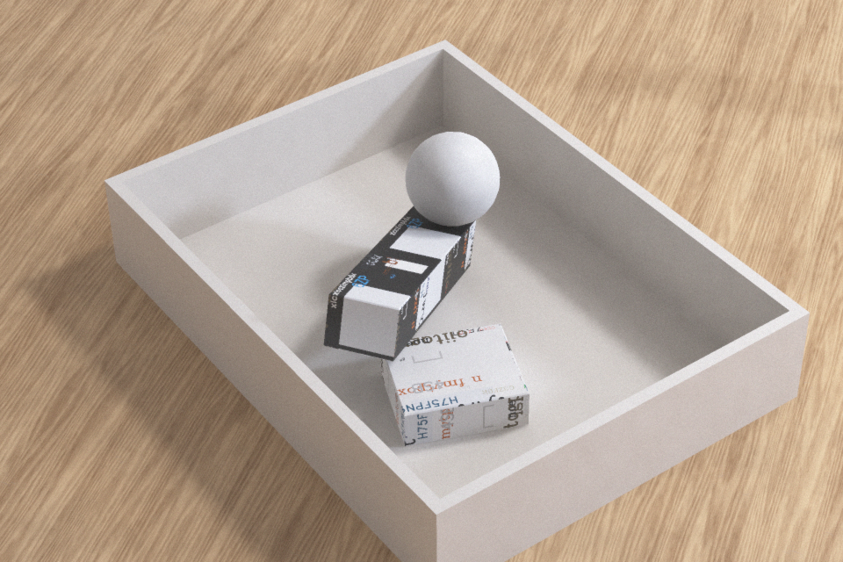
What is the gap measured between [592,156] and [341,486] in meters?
0.321

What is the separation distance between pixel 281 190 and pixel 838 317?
42.5 centimetres

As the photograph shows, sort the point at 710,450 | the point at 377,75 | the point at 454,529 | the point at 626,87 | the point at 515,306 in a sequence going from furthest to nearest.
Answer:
the point at 626,87 → the point at 377,75 → the point at 515,306 → the point at 710,450 → the point at 454,529

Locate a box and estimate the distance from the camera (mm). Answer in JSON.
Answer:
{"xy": [397, 286], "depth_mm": 1296}

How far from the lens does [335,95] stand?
4.874ft

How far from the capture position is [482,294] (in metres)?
1.417

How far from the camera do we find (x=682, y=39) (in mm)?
1670

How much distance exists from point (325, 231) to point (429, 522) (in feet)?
1.187

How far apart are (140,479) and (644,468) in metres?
0.325

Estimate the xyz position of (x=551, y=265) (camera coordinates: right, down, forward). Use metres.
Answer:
(0.095, -0.011, 1.441)

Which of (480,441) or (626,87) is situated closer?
(480,441)

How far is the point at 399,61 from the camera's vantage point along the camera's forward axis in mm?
1516

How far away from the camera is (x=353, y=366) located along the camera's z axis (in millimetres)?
1361

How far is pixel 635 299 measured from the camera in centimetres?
141.0

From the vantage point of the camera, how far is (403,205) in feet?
4.912

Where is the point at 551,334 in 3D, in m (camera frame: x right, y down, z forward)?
(0.090, 0.037, 1.384)

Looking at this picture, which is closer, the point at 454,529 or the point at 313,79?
the point at 454,529

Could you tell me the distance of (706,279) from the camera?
1356mm
